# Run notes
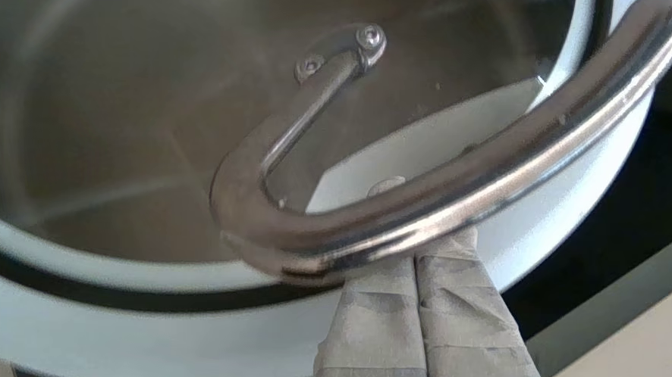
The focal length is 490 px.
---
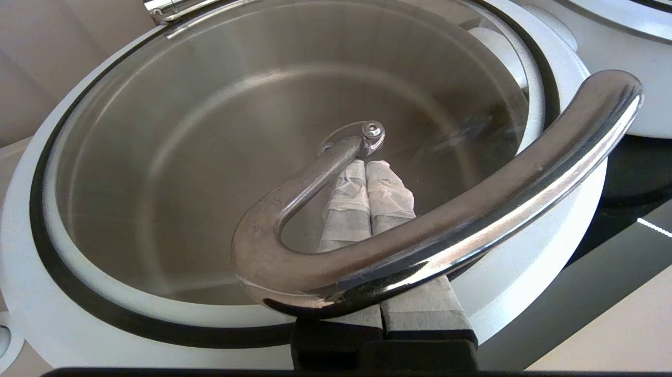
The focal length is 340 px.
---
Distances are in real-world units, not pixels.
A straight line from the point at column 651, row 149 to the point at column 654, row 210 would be 7.2 cm long.
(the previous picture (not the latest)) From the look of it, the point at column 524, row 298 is 25.7 cm from the camera.
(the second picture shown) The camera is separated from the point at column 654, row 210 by 32.3 cm.
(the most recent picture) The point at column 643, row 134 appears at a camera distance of 33.7 cm.
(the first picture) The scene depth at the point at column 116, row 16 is 31.2 cm.
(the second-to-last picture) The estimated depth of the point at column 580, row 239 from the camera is 26.9 cm.
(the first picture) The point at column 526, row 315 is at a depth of 25.2 cm.
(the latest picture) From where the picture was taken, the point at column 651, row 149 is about 35.0 cm away.
